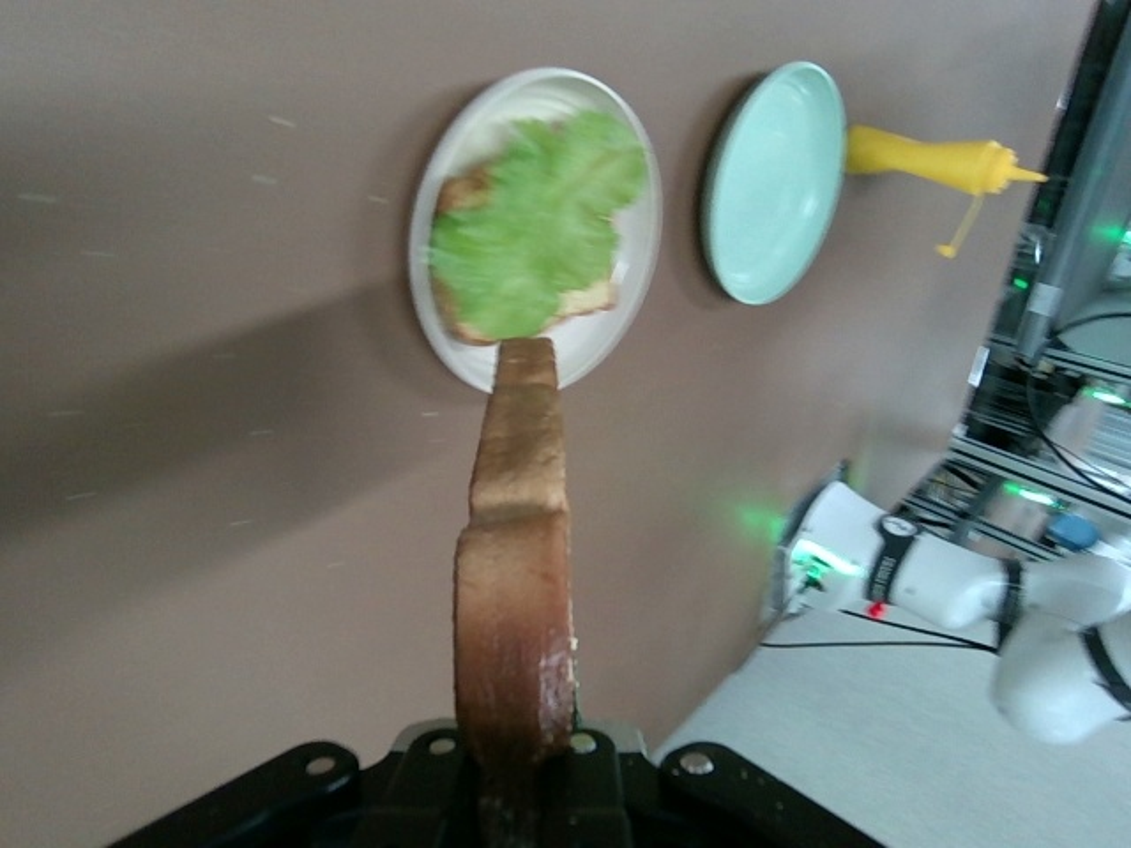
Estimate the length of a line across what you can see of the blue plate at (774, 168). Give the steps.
Actual span ≈ 20.2 cm
Opposite edges: (735, 297), (813, 64)
Span in the image = √((813 - 735)² + (297 - 64)²) = 246 px
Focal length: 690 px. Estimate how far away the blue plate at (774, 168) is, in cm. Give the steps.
Depth = focal length · actual span / span in the image = 690 · 20.2 / 246 = 56.7 cm
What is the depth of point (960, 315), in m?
1.25
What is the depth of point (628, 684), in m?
0.81
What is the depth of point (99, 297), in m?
0.29
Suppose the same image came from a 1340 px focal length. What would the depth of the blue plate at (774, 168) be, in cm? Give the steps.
Depth = focal length · actual span / span in the image = 1340 · 20.2 / 246 = 110.0 cm
